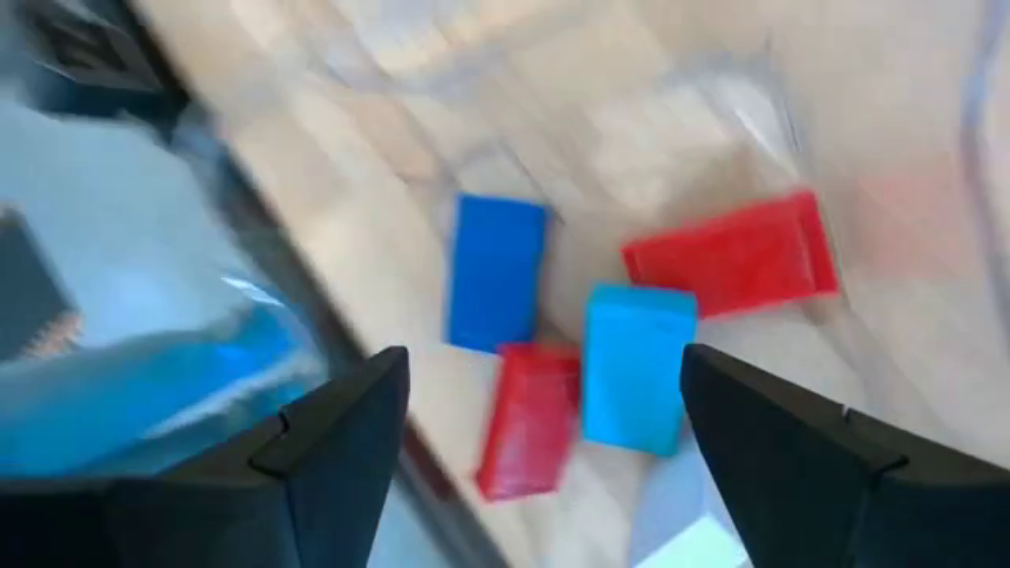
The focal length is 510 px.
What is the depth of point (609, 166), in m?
0.196
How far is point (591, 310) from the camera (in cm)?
17.1
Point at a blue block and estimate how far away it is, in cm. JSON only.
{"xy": [639, 317], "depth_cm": 16.7}
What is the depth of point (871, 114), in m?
0.163
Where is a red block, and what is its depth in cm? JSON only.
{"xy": [748, 259], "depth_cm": 16.6}
